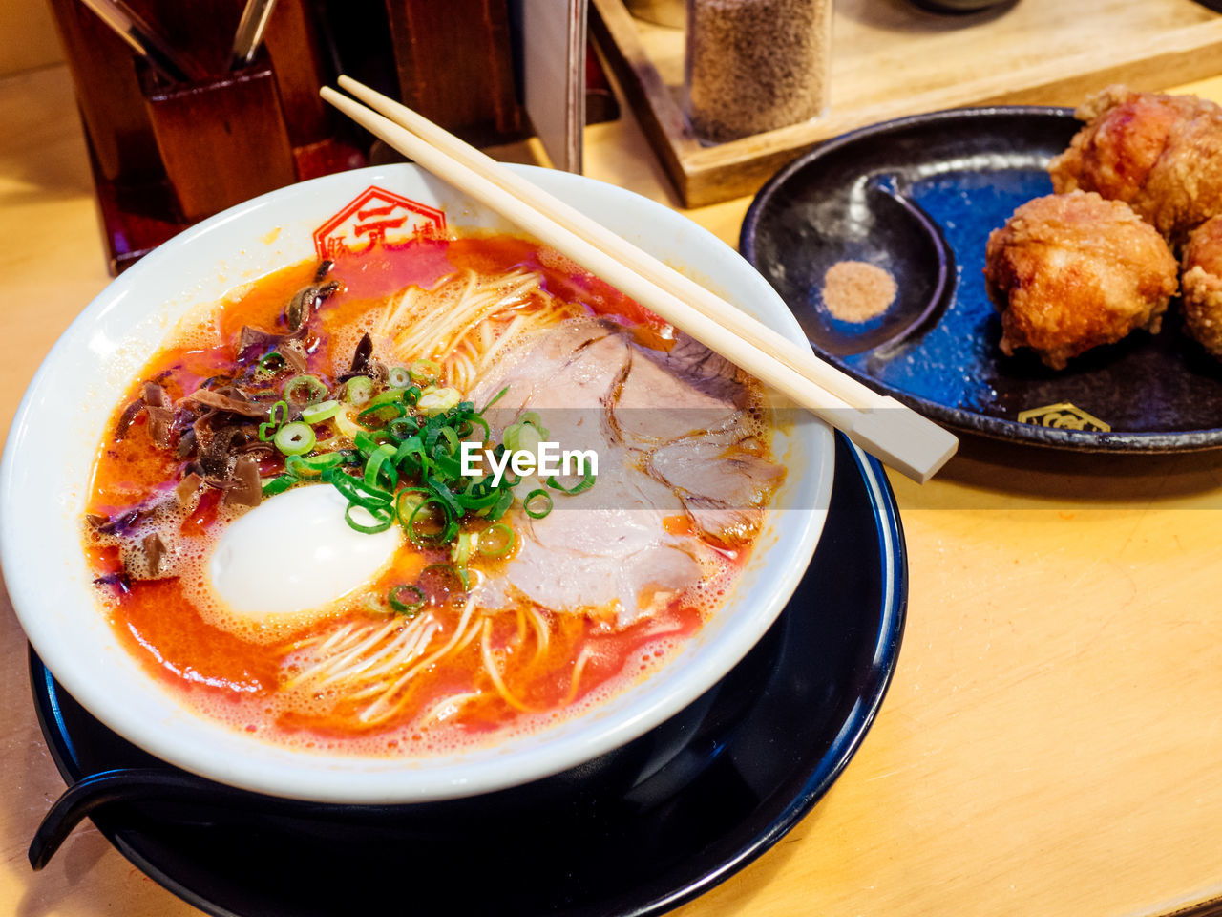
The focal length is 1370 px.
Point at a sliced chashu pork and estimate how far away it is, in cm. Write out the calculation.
Location: (640, 468)
Endpoints: (605, 612), (646, 349)
Apparent size = sqrt((646 - 605)**2 + (612 - 349)**2) = 266 px
Physical size ~ 7.4 cm
Depth = focal length * physical size / apparent size = 1370 * 7.4 / 266 = 38.1 cm
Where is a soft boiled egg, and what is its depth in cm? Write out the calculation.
Location: (296, 555)
Endpoints: (210, 580), (396, 526)
Apparent size = sqrt((396 - 210)**2 + (580 - 526)**2) = 194 px
Physical size ~ 5.1 cm
Depth = focal length * physical size / apparent size = 1370 * 5.1 / 194 = 36.0 cm
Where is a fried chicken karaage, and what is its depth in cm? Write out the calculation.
Location: (1076, 274)
Endpoints: (990, 287), (1176, 265)
Apparent size = sqrt((1176 - 990)**2 + (287 - 265)**2) = 187 px
Physical size ~ 6.2 cm
Depth = focal length * physical size / apparent size = 1370 * 6.2 / 187 = 45.4 cm
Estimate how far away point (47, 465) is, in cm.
36.5
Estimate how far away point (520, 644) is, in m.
0.35
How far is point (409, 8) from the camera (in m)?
0.49
